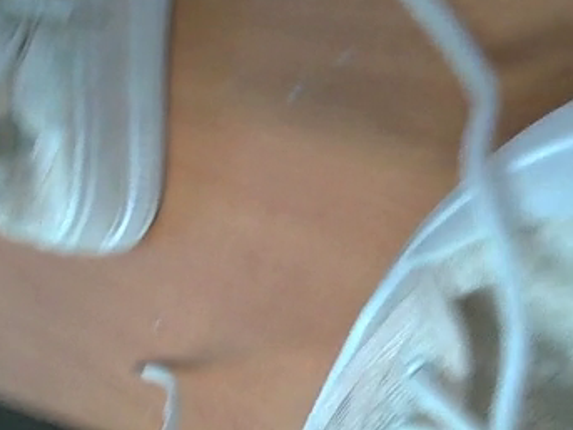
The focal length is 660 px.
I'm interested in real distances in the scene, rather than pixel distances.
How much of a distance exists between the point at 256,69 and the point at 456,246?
0.442 ft

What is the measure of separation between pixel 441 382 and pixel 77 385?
11.10 inches

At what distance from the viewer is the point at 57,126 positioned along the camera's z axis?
0.898 ft

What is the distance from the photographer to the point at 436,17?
209 millimetres

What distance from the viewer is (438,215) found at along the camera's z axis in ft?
0.536

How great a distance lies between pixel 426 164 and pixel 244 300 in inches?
3.91

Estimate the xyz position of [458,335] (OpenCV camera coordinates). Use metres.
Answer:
(0.039, 0.028, 0.155)

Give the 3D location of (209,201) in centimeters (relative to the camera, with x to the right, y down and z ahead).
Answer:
(-3.4, -0.6, 28.6)

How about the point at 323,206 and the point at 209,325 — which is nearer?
the point at 323,206

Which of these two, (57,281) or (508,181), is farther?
(57,281)

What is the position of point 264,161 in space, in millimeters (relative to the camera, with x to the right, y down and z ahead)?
(-9, -21, 261)

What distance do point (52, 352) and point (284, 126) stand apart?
23.9 centimetres

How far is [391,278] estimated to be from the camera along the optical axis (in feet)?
0.563

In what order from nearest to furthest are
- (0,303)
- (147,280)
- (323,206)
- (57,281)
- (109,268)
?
(323,206) → (147,280) → (109,268) → (57,281) → (0,303)

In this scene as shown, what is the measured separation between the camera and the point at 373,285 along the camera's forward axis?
229 millimetres

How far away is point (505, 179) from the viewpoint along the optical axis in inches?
5.74

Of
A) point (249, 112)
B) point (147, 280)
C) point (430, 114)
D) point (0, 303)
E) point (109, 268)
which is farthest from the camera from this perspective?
point (0, 303)

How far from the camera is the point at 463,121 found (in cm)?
20.5

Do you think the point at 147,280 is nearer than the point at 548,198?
No

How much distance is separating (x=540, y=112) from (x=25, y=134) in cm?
21.8

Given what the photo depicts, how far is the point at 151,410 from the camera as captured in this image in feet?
1.068

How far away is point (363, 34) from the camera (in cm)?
22.8

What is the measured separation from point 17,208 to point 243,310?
4.47 inches
